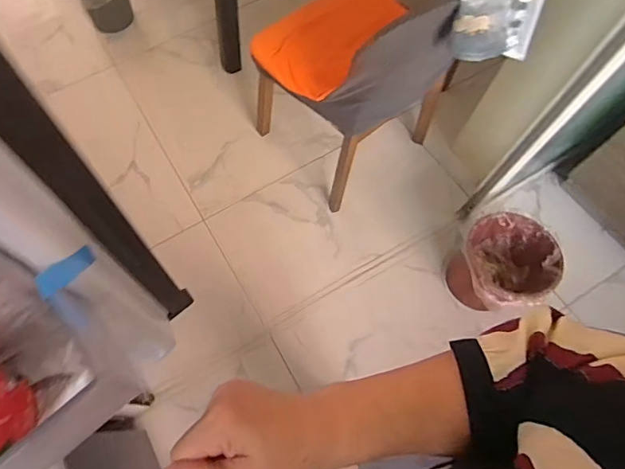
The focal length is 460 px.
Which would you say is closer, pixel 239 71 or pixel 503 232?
pixel 503 232

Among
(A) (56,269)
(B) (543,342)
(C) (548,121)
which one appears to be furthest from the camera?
(C) (548,121)

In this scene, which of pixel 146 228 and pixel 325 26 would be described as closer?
pixel 325 26

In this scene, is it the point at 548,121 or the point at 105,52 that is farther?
the point at 105,52

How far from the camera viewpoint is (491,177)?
1397mm

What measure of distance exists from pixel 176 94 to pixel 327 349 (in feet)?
3.614

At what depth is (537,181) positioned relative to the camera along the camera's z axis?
1.729 meters

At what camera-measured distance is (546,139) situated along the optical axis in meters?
1.148

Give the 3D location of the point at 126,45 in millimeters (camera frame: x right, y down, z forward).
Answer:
(-769, -783, 1767)

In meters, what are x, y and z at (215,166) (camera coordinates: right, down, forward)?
(-0.356, -0.250, 1.632)

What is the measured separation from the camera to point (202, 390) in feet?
4.486

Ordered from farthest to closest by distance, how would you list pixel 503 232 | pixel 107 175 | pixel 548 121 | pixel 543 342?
1. pixel 107 175
2. pixel 503 232
3. pixel 548 121
4. pixel 543 342

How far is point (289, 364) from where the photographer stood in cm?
140.1

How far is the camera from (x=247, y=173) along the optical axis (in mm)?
1634

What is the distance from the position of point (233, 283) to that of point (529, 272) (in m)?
0.831

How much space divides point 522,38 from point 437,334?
2.717ft

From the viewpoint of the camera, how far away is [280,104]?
165.5cm

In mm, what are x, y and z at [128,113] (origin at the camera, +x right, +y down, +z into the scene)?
(-703, -462, 1652)

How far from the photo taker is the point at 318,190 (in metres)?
1.600

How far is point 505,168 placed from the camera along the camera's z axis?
1.329m

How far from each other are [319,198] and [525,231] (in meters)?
0.604

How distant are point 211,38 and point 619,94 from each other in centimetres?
137.9

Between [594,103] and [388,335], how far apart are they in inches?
33.15
